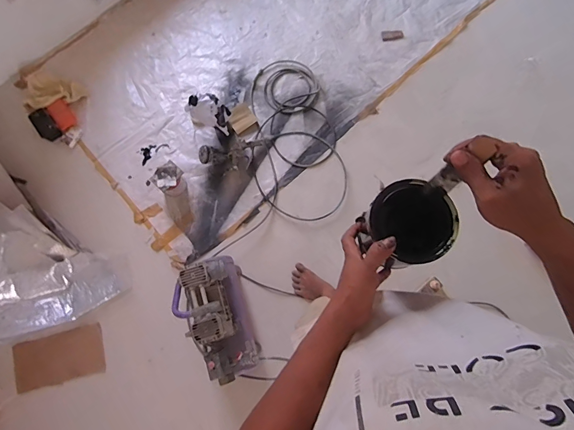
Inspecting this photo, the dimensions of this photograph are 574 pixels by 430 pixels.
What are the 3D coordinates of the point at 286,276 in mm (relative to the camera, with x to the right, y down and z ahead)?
(-1, 253, 1446)

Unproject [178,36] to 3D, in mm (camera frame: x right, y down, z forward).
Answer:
(-522, -859, 1688)

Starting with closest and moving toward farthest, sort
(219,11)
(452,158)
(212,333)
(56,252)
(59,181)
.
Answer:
(452,158), (212,333), (56,252), (59,181), (219,11)

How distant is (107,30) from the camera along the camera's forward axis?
164.7 cm

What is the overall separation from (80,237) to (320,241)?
1.02m

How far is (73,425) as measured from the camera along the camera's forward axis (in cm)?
140.1

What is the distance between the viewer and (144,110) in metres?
1.61

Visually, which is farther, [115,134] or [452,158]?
[115,134]

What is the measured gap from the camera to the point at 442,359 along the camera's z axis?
0.34m

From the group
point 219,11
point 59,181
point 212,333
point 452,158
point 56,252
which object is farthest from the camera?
point 219,11

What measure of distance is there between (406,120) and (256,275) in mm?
966

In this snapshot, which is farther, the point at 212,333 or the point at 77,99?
the point at 77,99

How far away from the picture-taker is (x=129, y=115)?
5.262 feet

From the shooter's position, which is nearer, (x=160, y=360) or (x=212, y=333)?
(x=212, y=333)

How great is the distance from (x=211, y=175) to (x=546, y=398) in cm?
143.6

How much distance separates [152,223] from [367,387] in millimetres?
1365

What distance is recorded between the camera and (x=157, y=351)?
4.687ft

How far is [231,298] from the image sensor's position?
1.25 m

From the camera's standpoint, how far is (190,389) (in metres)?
1.41

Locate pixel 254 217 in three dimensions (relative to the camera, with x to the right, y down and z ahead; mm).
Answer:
(-137, 11, 1490)

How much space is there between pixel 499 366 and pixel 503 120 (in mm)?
1609

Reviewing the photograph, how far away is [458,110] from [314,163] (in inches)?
28.20

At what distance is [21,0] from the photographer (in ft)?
4.78
